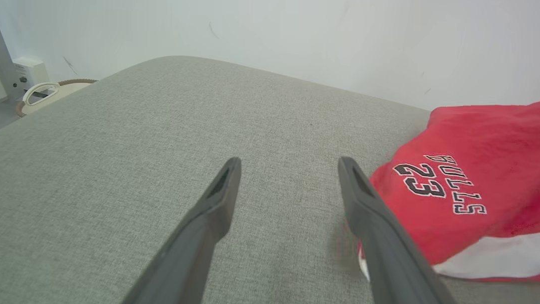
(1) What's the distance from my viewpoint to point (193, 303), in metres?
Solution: 0.066 metres
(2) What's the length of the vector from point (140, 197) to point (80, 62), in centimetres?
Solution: 70.9 centimetres
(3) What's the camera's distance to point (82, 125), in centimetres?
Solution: 24.7 centimetres
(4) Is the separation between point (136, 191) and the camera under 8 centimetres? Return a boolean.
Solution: False
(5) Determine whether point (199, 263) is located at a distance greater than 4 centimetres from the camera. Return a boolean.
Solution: True
